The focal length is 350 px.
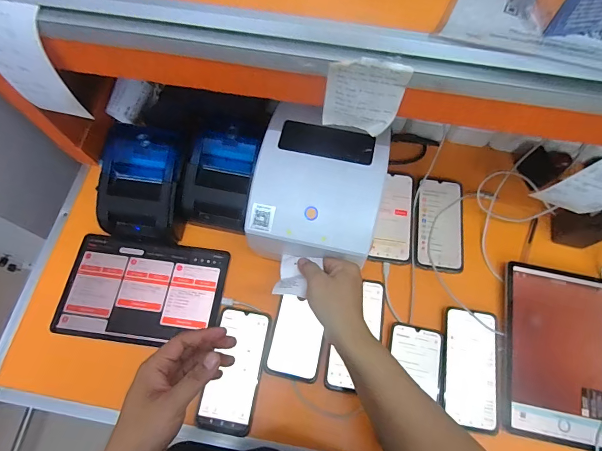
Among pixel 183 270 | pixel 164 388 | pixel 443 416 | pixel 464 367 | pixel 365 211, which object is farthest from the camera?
pixel 183 270

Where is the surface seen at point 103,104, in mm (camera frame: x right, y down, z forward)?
(-364, -224, 648)

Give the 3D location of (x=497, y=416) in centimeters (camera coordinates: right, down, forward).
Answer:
(28.4, 27.8, 50.9)

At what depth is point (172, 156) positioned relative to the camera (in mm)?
555

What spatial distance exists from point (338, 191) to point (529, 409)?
1.374 feet

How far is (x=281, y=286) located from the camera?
1.508 ft

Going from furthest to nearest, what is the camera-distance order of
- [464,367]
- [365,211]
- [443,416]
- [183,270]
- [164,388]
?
[183,270]
[464,367]
[365,211]
[443,416]
[164,388]

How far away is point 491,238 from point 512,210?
0.326ft

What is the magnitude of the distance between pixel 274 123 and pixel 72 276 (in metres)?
0.416

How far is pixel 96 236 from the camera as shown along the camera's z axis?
1.996 feet

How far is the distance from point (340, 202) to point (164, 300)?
32.7 cm

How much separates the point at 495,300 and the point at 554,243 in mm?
170

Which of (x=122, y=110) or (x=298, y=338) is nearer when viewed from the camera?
(x=298, y=338)

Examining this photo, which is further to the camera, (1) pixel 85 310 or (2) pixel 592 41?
(1) pixel 85 310

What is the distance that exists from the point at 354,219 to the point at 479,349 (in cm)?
29.3

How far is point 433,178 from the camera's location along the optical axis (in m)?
0.646

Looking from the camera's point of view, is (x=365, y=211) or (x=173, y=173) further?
(x=173, y=173)

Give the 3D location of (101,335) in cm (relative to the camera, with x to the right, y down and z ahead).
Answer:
(-30.9, 17.1, 54.3)

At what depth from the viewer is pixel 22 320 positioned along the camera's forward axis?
0.557 meters

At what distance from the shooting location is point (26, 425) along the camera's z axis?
115.2 centimetres

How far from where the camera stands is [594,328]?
1.788ft

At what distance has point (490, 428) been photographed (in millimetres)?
503

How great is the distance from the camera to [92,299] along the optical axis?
56.7 centimetres
